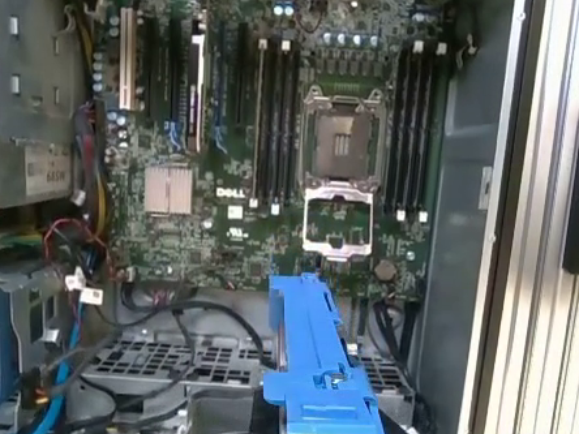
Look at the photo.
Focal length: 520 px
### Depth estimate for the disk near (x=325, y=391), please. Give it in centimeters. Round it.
roughly 14 cm

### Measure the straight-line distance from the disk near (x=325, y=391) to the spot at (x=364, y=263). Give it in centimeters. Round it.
roughly 37 cm

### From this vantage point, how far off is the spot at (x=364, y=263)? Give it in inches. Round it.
roughly 20 in

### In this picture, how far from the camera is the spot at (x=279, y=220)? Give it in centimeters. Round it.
roughly 49 cm

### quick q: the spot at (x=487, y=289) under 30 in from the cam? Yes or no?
yes

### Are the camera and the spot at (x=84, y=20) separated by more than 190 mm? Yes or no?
yes

